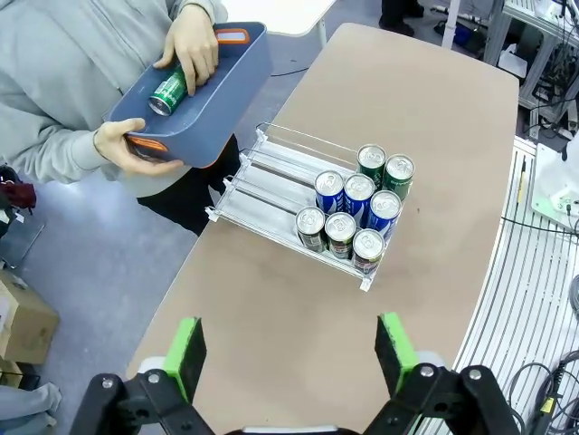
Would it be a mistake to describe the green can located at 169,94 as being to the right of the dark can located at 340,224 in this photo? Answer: yes
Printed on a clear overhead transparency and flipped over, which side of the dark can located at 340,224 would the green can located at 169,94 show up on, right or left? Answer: right
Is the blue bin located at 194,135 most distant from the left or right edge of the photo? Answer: right
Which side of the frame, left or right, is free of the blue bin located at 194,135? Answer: right
